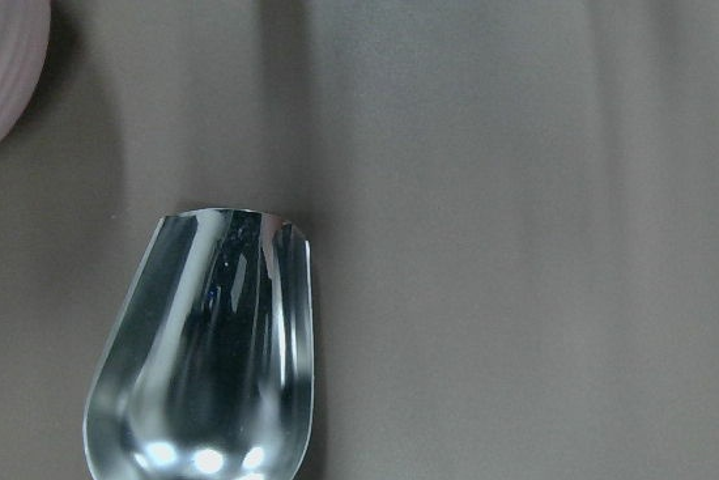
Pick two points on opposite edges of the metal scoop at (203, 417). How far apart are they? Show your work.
Actual span ≈ 9.7 cm
Opposite edges: (94, 379), (304, 453)
Span in pixels = √((304 − 94)² + (453 − 379)²) = 223 px
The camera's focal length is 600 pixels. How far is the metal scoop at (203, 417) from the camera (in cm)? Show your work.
Depth = focal length × actual span ÷ span in pixels = 600 × 9.7 ÷ 223 = 26.1 cm
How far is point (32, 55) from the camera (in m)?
0.248
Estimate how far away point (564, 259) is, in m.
0.300
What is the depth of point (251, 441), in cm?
27.0
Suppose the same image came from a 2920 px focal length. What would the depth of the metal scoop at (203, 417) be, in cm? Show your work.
Depth = focal length × actual span ÷ span in pixels = 2920 × 9.7 ÷ 223 = 127.0 cm
